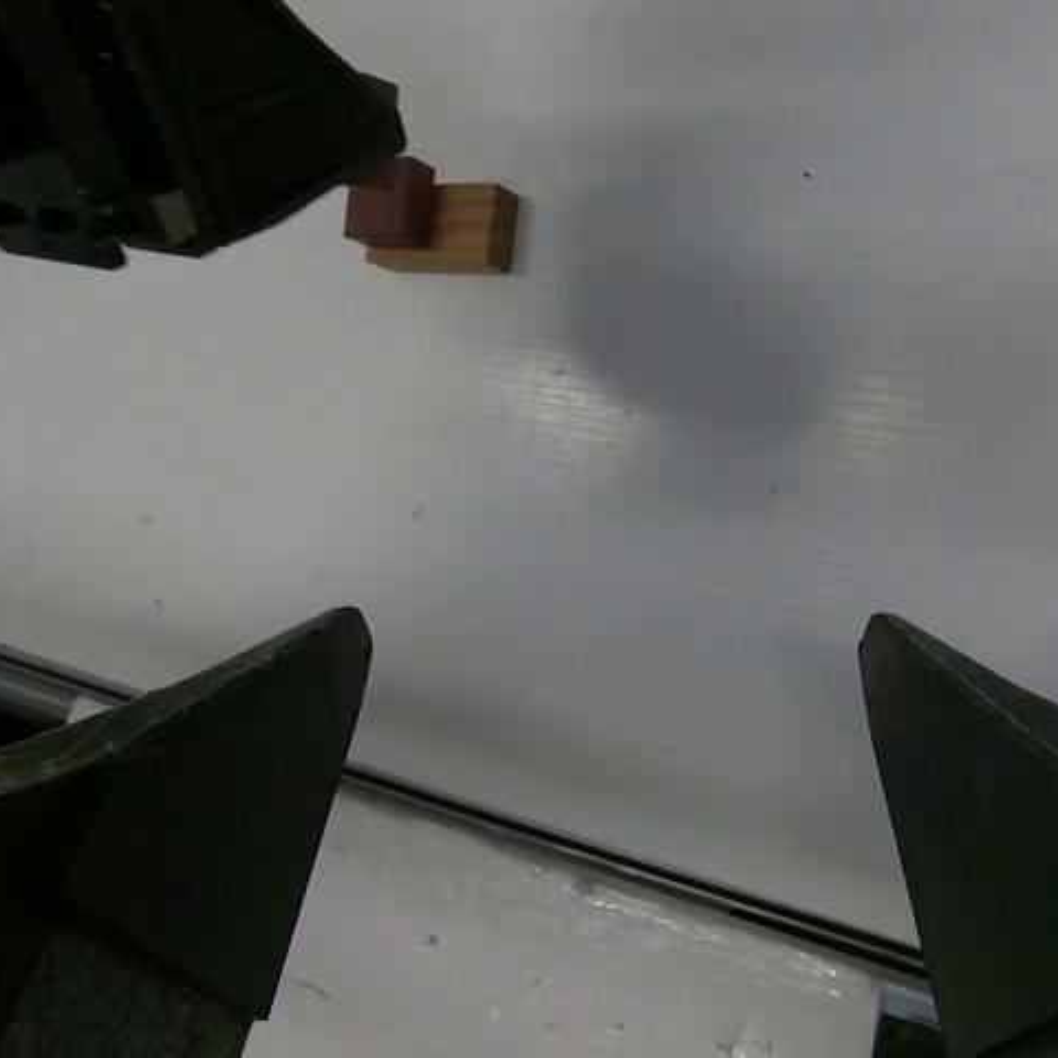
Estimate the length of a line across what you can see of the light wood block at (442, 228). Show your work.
Real size ≈ 3.1 cm
Endpoints: (441, 271), (444, 185)
Apparent size = √((444 - 441)² + (271 - 185)²) = 86 px
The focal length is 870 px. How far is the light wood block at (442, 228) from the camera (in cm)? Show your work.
Depth = focal length × real size / apparent size = 870 × 3.1 / 86 = 31.4 cm
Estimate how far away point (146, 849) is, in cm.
8.5
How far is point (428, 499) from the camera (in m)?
0.345
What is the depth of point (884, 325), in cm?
27.2
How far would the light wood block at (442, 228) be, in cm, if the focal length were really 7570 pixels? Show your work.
Depth = focal length × real size / apparent size = 7570 × 3.1 / 86 = 272.9 cm
